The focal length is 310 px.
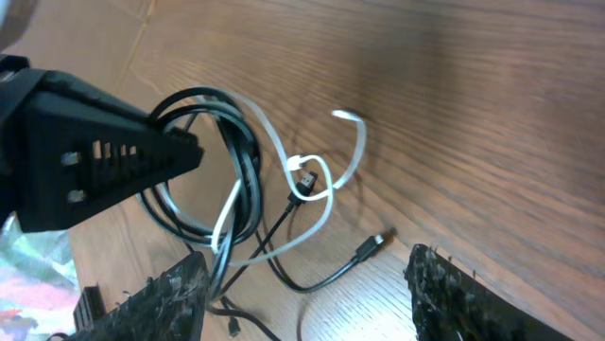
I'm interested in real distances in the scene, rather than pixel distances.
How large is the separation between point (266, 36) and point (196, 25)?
23.5cm

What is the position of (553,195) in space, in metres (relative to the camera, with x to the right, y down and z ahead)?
(0.153, 0.016, 0.183)

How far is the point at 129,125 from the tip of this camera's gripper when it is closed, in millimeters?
118

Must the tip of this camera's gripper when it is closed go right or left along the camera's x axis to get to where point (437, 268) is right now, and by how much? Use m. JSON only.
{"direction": "right", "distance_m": 0.036}

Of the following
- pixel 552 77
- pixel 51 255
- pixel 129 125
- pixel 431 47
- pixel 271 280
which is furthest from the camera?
pixel 51 255

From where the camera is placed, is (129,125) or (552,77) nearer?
(129,125)

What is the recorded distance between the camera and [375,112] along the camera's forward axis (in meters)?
0.277

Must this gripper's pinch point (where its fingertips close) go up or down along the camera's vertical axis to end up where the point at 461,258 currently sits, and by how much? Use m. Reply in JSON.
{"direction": "down", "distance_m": 0.025}

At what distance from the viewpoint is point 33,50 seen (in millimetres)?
670

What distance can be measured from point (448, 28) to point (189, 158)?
9.01 inches

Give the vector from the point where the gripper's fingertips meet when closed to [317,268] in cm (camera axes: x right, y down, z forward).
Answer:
(1.6, 5.5, 18.4)

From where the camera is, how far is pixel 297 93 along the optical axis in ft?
1.151

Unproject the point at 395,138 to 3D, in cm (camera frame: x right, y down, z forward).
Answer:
(8.1, -2.6, 25.9)

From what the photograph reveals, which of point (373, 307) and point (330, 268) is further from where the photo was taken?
point (330, 268)

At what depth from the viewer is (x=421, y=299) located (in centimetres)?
8.6

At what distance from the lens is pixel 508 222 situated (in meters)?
0.195

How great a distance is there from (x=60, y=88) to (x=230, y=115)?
0.269 ft

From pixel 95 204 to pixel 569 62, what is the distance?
29.2cm

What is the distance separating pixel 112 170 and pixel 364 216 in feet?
0.615

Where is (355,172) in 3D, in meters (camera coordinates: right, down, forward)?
(0.050, 0.003, 0.276)

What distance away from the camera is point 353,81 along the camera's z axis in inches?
11.92

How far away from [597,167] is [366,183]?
0.481 ft

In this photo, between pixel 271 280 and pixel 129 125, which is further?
pixel 271 280

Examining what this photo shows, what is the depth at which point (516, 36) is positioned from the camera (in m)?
0.217

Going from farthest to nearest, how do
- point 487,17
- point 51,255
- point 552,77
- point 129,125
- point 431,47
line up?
point 51,255
point 431,47
point 487,17
point 552,77
point 129,125

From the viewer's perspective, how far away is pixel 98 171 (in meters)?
0.152

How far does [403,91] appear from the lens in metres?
0.265
